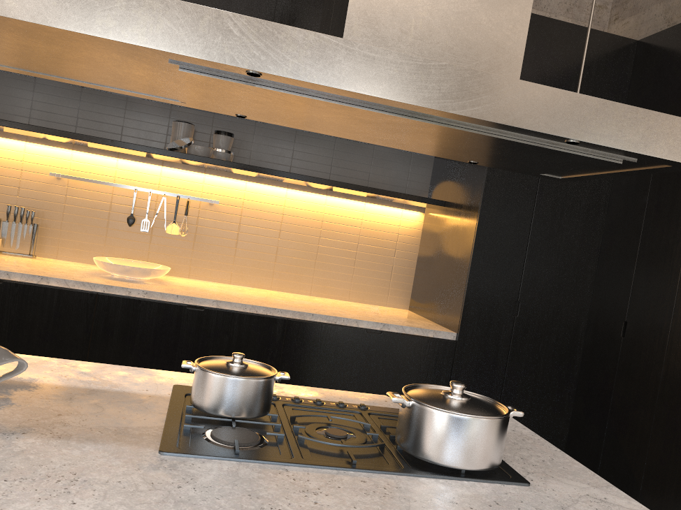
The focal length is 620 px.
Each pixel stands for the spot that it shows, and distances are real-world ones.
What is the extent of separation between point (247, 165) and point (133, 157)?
890 millimetres

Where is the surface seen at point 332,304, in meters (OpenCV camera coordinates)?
(-0.06, 0.35, 4.44)

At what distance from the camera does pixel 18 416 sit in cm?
130

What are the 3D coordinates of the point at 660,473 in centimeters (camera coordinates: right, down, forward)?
(170, 116, 331)

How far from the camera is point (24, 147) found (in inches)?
168

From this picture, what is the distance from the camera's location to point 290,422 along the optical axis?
5.11 feet

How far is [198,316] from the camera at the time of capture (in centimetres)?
360

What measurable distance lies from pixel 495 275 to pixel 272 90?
119 inches

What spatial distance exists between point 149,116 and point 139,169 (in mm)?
387

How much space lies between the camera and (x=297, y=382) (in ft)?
12.3

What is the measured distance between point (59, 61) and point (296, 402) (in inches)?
40.9

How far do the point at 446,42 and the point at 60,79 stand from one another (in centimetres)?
93

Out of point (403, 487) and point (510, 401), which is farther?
point (510, 401)

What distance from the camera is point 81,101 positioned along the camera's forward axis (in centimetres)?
434

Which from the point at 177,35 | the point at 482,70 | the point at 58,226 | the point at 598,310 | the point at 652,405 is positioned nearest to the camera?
the point at 177,35

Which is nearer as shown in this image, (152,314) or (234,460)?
(234,460)

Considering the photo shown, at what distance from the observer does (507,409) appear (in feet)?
4.84

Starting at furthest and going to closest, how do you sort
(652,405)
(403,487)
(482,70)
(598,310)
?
(598,310)
(652,405)
(403,487)
(482,70)

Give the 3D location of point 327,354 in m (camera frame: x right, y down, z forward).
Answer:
(-0.08, 0.61, 3.77)

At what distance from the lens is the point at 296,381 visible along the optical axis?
3740 millimetres

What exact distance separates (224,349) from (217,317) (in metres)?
0.20

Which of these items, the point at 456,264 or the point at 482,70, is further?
the point at 456,264

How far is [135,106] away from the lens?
4.41m
